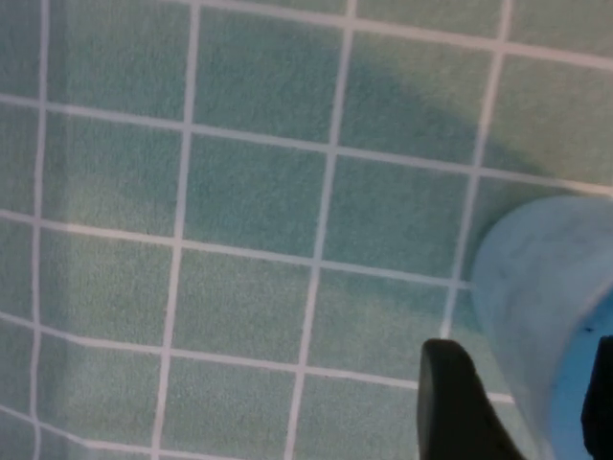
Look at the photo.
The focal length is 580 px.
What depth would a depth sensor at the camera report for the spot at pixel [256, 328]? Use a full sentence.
The depth of the spot at pixel [256, 328] is 25.1 centimetres.
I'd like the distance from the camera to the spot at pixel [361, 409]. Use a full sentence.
The camera sees the spot at pixel [361, 409] at a depth of 25.6 centimetres.
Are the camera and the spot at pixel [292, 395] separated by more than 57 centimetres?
No
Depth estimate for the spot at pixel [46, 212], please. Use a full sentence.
In this image, the depth of the spot at pixel [46, 212] is roughly 24.7 centimetres.
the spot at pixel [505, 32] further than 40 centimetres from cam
No
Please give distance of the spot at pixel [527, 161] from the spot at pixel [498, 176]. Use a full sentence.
The estimated distance from the spot at pixel [498, 176] to the spot at pixel [527, 161] is 1.3 centimetres.
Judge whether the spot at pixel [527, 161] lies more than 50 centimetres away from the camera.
No
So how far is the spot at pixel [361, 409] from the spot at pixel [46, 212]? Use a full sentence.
The direct distance between the spot at pixel [361, 409] and the spot at pixel [46, 212] works out to 15.9 centimetres.
